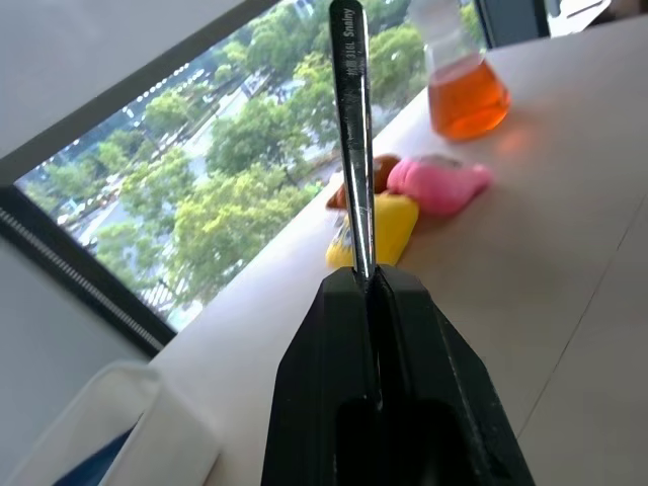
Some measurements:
Depth of point x=390, y=222 from the viewer? A rough figure will do.

13 inches

between point x=26, y=126 and point x=353, y=226 which is further from camera

point x=26, y=126

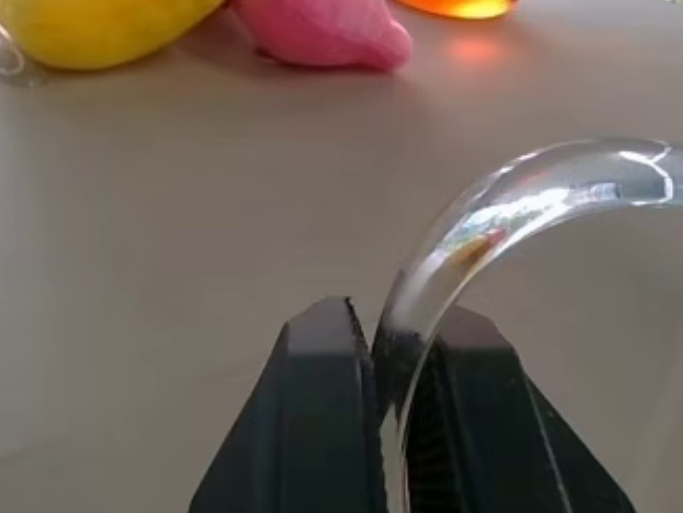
Depth of point x=43, y=112 from the viewer? A rough figure will do.

11 inches

between point x=104, y=17 and point x=314, y=55 which is further from camera

point x=314, y=55

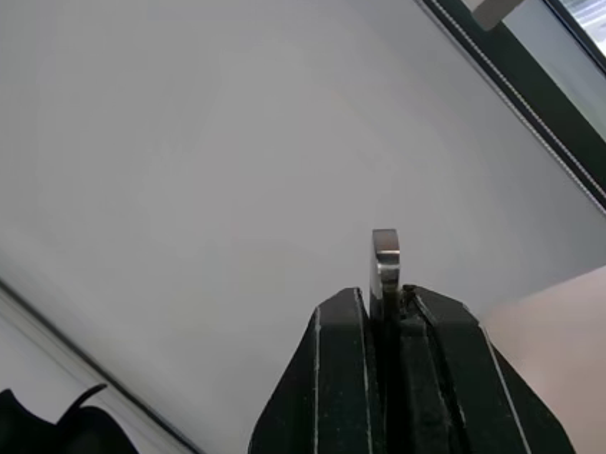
Depth of point x=476, y=365 from the viewer? A rough figure will do.

3 inches

